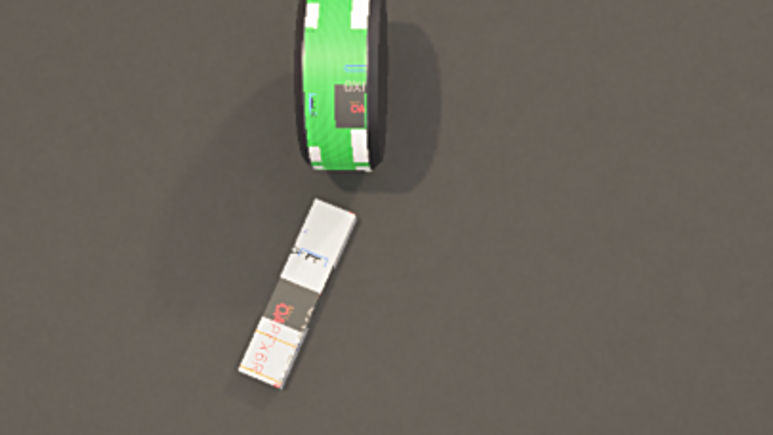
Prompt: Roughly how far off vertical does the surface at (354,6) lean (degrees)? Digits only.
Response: 69

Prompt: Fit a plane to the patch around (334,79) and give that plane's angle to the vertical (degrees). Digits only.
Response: 66

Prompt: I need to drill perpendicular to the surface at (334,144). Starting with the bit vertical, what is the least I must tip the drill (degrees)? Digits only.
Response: 66

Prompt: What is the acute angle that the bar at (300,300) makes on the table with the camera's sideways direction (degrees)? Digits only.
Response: 67

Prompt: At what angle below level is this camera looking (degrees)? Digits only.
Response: 75

